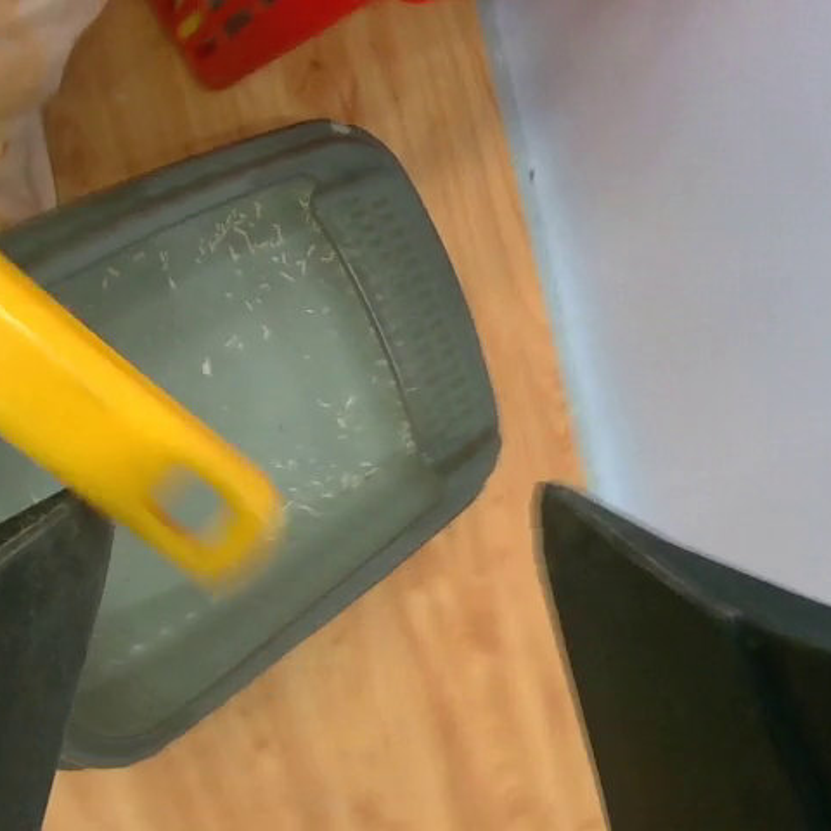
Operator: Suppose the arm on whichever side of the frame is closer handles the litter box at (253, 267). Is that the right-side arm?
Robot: no
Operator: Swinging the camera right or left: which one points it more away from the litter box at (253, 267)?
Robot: right
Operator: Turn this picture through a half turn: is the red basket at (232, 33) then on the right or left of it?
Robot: right
